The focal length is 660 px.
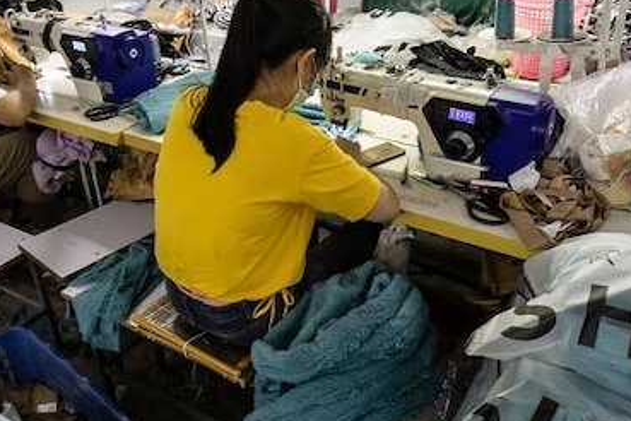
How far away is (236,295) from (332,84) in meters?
0.69

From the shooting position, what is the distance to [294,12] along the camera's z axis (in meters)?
1.54

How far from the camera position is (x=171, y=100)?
94.1 inches

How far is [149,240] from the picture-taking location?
2.37 m

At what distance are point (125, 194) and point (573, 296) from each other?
192 cm

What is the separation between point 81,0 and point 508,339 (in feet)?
11.3

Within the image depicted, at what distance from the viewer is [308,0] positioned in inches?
61.9

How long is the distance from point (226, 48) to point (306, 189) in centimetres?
39

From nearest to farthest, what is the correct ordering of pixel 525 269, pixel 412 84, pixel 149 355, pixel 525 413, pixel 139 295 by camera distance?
1. pixel 525 413
2. pixel 525 269
3. pixel 412 84
4. pixel 139 295
5. pixel 149 355

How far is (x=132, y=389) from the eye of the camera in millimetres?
2496

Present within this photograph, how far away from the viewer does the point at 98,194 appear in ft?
9.93

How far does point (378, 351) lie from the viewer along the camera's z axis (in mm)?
1640

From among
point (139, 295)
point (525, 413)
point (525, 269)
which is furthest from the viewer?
point (139, 295)

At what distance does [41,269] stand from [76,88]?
71 cm

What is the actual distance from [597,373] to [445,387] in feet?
2.71

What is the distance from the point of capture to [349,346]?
5.32ft

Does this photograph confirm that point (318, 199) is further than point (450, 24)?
No

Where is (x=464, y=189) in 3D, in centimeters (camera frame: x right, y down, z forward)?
(41, -6, 184)

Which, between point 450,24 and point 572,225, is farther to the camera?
point 450,24

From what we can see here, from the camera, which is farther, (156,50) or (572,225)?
(156,50)

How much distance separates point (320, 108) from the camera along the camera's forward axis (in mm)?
2291

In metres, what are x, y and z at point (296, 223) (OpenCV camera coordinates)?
(-0.05, 0.03, 1.77)

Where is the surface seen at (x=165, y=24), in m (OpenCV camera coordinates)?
(-0.66, -0.82, 2.86)
